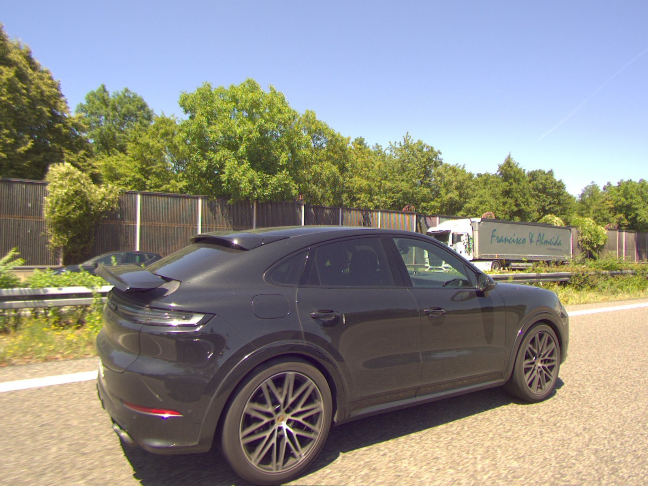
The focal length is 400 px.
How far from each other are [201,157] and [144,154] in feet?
15.3

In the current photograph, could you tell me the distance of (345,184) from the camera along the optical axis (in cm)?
3675

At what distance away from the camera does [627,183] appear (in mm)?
65224

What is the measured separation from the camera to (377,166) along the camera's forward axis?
3782cm

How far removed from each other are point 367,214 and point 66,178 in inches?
911

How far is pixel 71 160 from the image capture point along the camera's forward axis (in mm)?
25865

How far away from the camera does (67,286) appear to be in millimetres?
1993

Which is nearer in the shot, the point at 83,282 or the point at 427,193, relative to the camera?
the point at 83,282

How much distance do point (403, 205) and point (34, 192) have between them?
1162 inches

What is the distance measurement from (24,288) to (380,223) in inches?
1394

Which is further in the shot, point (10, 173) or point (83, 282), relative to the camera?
point (10, 173)

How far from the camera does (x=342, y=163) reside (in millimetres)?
35545

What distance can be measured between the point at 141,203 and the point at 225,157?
636 centimetres

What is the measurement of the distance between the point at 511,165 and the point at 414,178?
19.9 meters

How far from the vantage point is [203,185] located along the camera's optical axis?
2972 centimetres

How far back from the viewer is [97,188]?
24.3 meters

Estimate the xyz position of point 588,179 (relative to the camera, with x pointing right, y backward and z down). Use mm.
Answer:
(47832, -74777, -11104)

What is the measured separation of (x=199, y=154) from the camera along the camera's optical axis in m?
27.5

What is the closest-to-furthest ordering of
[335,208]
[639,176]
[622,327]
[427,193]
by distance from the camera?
1. [622,327]
2. [335,208]
3. [427,193]
4. [639,176]

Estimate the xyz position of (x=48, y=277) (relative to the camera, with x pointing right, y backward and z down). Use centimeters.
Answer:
(-143, -200, 17)

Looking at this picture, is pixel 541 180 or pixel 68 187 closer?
pixel 68 187

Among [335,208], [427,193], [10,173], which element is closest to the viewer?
[10,173]

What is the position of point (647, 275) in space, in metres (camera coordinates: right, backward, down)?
(13.33, -17.11, 1.28)
